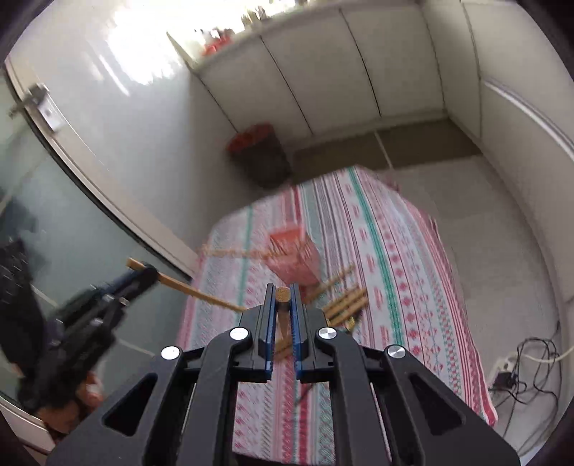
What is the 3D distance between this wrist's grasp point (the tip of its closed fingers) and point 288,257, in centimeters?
22.1

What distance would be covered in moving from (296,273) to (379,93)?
1.027 m

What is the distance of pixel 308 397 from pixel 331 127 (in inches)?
47.13

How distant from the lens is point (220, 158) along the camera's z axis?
101.4 centimetres

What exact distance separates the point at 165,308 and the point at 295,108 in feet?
3.515

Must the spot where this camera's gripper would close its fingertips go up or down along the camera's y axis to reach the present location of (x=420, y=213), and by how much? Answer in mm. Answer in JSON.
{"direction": "up", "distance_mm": 88}

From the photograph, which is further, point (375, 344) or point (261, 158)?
point (261, 158)

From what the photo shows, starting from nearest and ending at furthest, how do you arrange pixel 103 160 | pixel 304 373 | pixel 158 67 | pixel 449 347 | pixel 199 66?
pixel 304 373 → pixel 449 347 → pixel 103 160 → pixel 158 67 → pixel 199 66

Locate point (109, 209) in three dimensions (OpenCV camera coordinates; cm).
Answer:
(-40.8, -6.5, 39.7)

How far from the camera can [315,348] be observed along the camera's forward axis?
0.237ft

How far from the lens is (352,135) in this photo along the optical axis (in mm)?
1107

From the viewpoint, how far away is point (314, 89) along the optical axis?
2.998 ft

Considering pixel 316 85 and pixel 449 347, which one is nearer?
pixel 449 347

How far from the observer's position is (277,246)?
1.379 feet

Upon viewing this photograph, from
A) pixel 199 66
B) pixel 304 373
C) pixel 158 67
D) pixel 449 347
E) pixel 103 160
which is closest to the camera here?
pixel 304 373

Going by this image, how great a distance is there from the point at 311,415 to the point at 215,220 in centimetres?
81.8

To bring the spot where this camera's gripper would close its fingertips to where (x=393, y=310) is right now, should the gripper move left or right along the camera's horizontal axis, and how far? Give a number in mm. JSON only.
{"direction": "right", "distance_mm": 177}

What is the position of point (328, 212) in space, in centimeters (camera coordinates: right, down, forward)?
(10.4, -5.9, 50.7)

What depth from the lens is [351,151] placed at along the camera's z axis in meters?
1.052

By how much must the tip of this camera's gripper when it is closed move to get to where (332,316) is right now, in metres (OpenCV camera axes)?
(0.084, 0.100, 0.230)

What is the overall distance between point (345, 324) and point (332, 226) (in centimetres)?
22.1

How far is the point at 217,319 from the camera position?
1.537 feet

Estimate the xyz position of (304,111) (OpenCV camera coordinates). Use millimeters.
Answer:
(107, -662, 1029)

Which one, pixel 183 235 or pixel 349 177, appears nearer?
pixel 349 177

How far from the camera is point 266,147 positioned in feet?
3.201

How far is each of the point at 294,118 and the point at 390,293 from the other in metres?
1.047

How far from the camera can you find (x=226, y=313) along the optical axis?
46.7 cm
